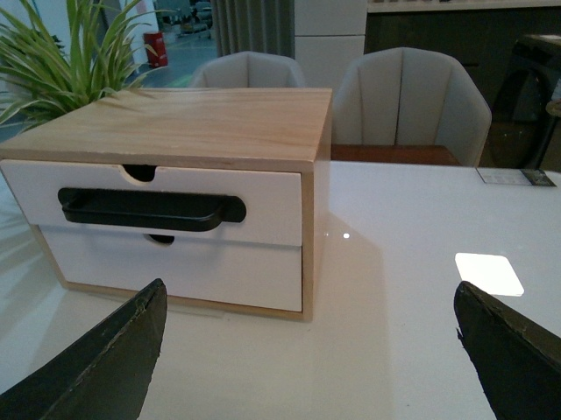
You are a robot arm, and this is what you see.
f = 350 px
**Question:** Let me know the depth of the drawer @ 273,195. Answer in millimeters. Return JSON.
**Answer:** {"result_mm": 322}

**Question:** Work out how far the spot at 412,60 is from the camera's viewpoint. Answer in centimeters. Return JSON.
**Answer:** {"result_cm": 112}

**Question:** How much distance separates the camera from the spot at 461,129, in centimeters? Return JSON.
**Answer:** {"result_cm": 108}

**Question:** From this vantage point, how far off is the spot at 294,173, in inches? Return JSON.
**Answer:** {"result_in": 12}

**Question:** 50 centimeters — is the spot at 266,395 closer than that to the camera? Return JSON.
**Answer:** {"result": true}

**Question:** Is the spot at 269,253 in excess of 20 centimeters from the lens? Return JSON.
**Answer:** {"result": true}

